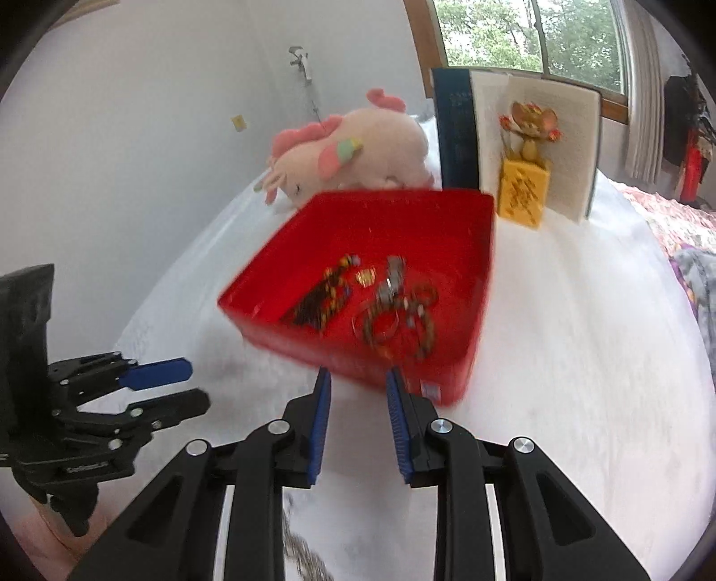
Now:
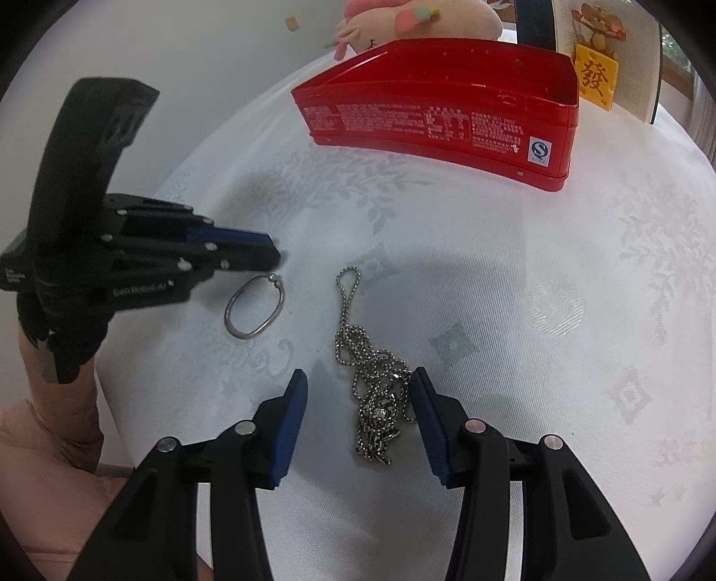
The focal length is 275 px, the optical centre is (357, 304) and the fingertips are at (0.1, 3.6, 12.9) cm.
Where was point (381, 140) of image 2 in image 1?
[307, 343]
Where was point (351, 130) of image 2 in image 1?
[278, 328]
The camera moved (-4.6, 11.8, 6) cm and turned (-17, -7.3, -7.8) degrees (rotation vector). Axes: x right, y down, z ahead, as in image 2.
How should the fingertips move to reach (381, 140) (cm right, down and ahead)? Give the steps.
Match in image 1: (307, 343)
Lens distortion: too large to triangulate
Depth ≈ 20.3 cm
Right of the camera ≈ 2.1 cm
Down from the camera ≈ -14.0 cm
Offset = (right, down, depth) − fingertips = (2.1, -14.0, 20.3) − (0.1, 3.6, 12.9) = (2.0, -17.6, 7.4) cm
Is that point where the fingertips would close? no
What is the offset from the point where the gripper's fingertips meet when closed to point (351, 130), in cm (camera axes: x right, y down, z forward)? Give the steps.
Match in image 1: (278, 328)
Lens distortion: too large to triangulate
Depth ≈ 21.2 cm
Right of the camera ≈ -0.6 cm
Down from the camera ≈ -15.7 cm
Offset = (right, down, depth) − fingertips = (-0.6, -15.7, 21.2) − (0.1, 3.6, 12.9) = (-0.7, -19.3, 8.3) cm
Is that point where the fingertips would close? no
